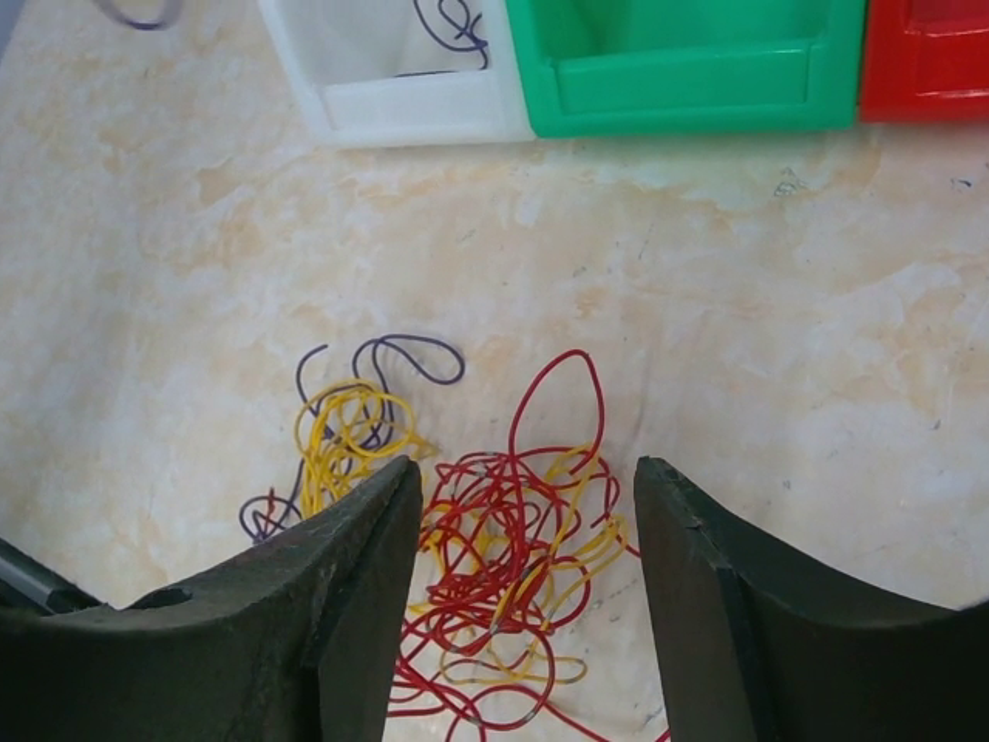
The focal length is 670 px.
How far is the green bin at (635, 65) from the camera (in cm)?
23.5
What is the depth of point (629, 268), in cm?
27.3
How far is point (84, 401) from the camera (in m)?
0.403
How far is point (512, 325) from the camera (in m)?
0.289
